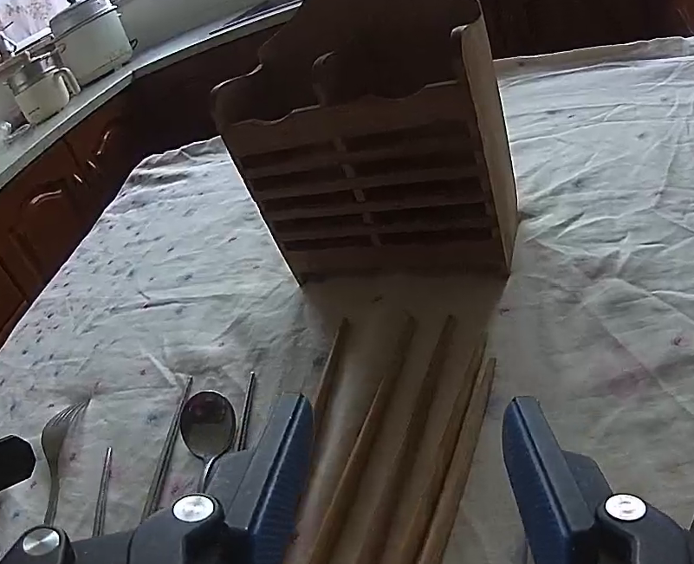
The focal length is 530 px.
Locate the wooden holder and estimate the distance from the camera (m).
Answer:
(384, 161), 0.272 m

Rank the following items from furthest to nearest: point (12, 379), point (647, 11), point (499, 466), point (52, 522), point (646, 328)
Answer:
point (647, 11), point (12, 379), point (52, 522), point (646, 328), point (499, 466)

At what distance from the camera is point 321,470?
0.772 ft

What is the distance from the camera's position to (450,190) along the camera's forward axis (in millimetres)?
271

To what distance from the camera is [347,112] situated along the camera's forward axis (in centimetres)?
25.8

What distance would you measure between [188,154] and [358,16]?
0.436 meters

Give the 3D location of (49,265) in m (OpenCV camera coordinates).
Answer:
(-0.733, -0.036, 1.167)

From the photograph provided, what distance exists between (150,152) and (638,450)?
5.207ft

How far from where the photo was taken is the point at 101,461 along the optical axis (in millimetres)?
286

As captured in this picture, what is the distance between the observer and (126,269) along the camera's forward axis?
0.471m

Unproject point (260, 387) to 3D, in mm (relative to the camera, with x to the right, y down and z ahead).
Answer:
(-49, 59, 293)

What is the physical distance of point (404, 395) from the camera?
253mm

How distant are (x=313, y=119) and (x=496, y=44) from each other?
43.42 inches

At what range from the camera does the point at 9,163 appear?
1.079 metres

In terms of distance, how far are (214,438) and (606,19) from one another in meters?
1.253

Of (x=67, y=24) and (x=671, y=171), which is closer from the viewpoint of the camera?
(x=671, y=171)

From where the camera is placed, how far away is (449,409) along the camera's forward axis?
239 mm

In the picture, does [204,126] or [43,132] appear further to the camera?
[204,126]
